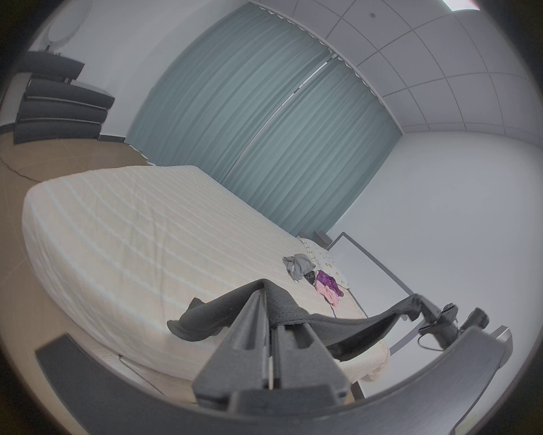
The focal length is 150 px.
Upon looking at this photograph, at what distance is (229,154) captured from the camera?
1.681 metres

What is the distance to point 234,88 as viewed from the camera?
1.391 metres

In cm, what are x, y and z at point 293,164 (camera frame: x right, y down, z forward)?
(28.2, -68.5, 181.1)

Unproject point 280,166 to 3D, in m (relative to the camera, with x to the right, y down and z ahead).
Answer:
(0.125, -0.646, 1.808)

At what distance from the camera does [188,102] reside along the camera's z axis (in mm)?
1372

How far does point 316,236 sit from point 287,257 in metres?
1.328

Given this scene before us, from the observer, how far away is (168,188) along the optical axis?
2.270ft

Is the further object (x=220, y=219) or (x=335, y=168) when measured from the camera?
(x=335, y=168)

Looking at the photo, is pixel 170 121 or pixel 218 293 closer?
pixel 218 293

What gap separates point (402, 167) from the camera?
1.529 m

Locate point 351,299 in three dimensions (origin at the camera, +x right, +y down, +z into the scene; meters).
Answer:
(0.778, 0.787, 1.187)

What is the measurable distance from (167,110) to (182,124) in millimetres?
328

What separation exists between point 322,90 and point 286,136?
84.0 cm

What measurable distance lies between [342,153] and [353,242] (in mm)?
1214

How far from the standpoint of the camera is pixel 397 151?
5.693ft

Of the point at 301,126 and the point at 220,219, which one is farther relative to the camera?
the point at 301,126

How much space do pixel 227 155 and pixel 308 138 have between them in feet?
3.414

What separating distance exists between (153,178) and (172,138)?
132.7 cm

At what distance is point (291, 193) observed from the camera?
1938mm

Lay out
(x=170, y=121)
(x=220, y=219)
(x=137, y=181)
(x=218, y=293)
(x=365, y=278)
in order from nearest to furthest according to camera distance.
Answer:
(x=218, y=293), (x=137, y=181), (x=220, y=219), (x=365, y=278), (x=170, y=121)

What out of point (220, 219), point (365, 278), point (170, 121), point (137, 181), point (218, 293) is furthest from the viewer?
point (170, 121)

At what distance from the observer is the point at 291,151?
1.748 metres

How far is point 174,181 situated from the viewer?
0.803 metres
